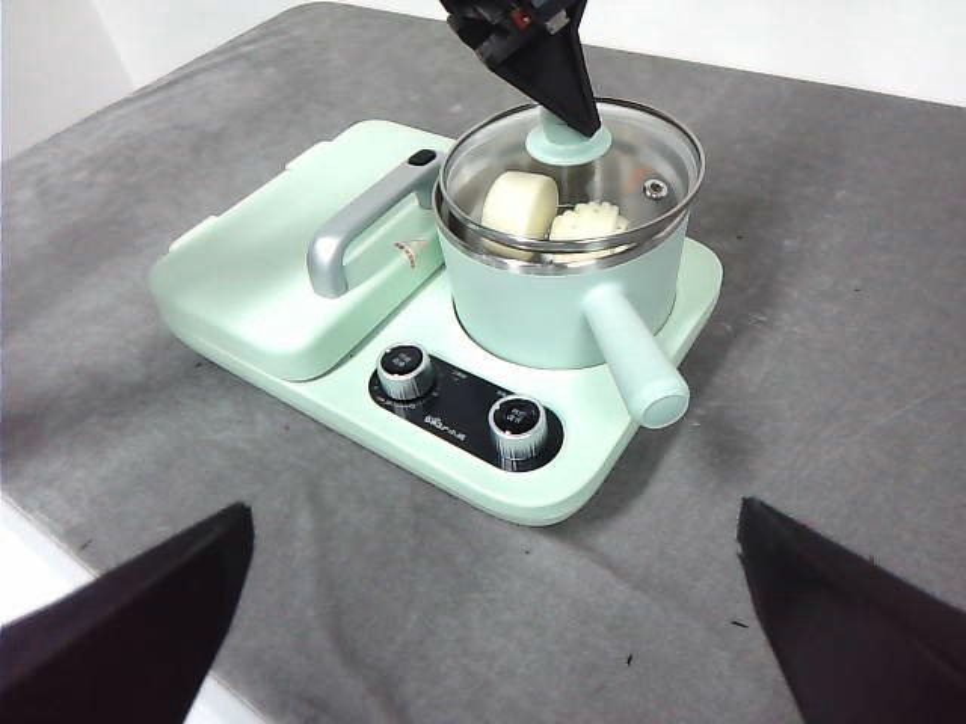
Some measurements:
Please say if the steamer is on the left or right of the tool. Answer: Right, that's it.
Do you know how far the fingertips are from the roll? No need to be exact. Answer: I'd put it at 0.33 m.
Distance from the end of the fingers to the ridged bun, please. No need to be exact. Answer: About 0.33 m.
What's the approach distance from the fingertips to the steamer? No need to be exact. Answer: Estimated 0.27 m.
